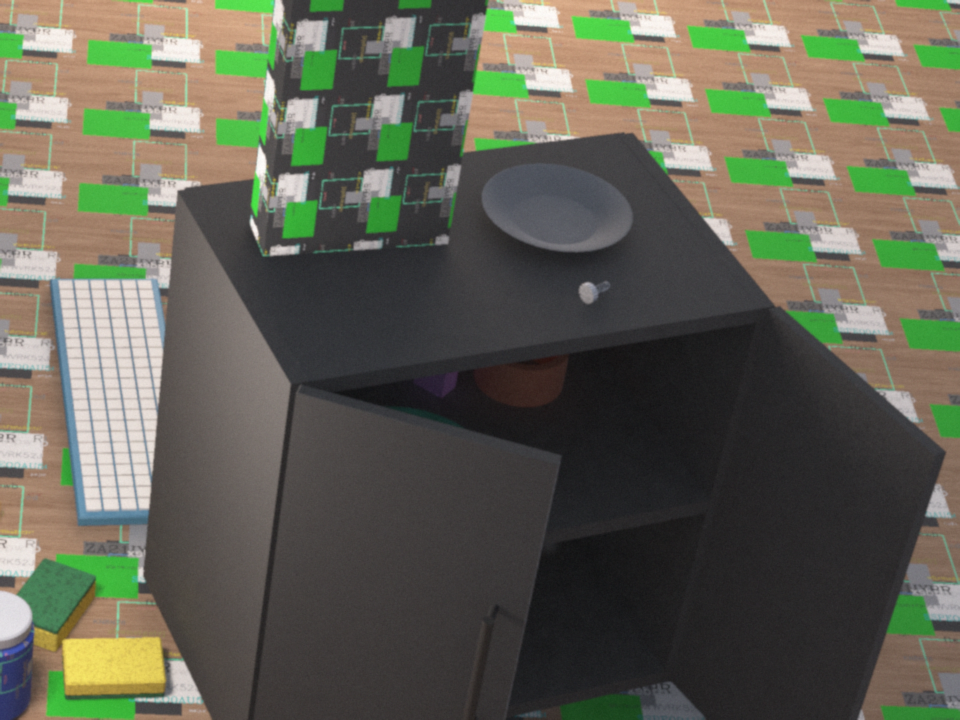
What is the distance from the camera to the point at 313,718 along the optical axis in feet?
8.137

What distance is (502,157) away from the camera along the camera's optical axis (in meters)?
2.600

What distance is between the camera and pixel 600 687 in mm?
2720

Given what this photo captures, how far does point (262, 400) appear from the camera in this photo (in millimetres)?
2338

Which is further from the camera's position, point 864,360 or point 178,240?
point 864,360

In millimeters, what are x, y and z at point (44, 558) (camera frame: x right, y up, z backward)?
(-457, -208, -2727)

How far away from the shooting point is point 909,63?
388.6 centimetres

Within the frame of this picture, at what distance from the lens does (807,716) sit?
2.575 m

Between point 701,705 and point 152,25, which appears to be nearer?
point 701,705

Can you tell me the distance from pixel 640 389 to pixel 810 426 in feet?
0.955

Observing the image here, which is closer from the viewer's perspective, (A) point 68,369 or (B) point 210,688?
(B) point 210,688

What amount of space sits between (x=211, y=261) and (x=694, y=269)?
46.2cm

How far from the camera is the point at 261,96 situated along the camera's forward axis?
3.555 m

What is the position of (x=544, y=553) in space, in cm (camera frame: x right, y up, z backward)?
(7.0, -21.0, -281.9)

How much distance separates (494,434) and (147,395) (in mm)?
530

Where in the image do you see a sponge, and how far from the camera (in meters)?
(56, 600), 2.680 meters

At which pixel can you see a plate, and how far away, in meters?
(557,207), 2.536 meters

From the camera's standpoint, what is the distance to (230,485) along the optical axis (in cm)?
245.7

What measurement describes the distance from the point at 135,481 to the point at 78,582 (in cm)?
19.2
